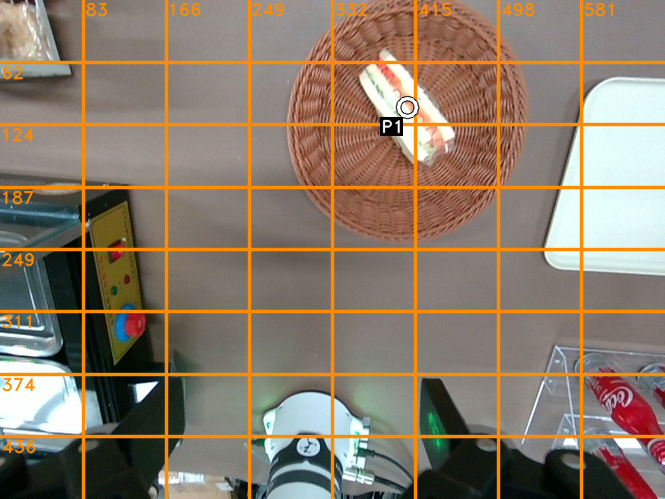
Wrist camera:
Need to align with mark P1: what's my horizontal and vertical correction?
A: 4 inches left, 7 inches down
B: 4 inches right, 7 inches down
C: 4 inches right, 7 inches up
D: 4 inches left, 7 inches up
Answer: C
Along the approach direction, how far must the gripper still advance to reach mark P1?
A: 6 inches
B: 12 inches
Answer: B
